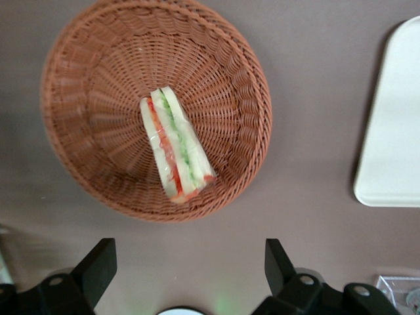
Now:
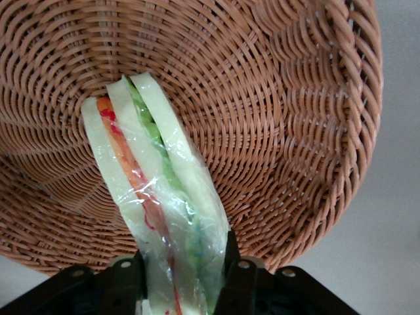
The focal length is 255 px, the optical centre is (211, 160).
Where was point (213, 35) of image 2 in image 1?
[198, 67]
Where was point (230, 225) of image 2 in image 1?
[216, 172]
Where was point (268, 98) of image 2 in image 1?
[227, 94]
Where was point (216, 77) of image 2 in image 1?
[201, 85]
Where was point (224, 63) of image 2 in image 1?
[204, 79]
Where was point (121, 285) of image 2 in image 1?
on the gripper
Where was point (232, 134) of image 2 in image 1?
[212, 114]
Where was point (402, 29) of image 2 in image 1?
[286, 60]
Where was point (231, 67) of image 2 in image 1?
[207, 80]
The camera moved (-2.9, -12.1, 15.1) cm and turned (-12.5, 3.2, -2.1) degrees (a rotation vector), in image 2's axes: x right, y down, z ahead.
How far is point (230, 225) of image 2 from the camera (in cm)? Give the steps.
Match in image 1: (216, 172)
Lens distortion: small
With the camera's turn undone = (216, 172) rotated by (12.5, -3.2, 2.1) degrees = (202, 116)
Disparity in y = 116 − 225 = -109 px
Pixels from centre = 116 − 160 = -44 px
Depth = (focal length × move down − pixels from centre × move ahead) ÷ disparity = (255 × (-12.1) − (-44) × 15.1) ÷ (-109) = (-3085.5 − (-664.4)) ÷ (-109) = -2421.1 ÷ (-109) = 22.2 cm
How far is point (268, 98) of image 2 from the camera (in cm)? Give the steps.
Match in image 1: (227, 94)
Lens distortion: small
With the camera's turn undone = (227, 94) rotated by (12.5, -3.2, 2.1) degrees = (217, 31)
Disparity in y = 31 − 98 = -67 px
Pixels from centre = 31 − 160 = -129 px
Depth = (focal length × move down − pixels from centre × move ahead) ÷ disparity = (255 × (-12.1) − (-129) × 15.1) ÷ (-67) = (-3085.5 − (-1947.9)) ÷ (-67) = -1137.6 ÷ (-67) = 17.0 cm
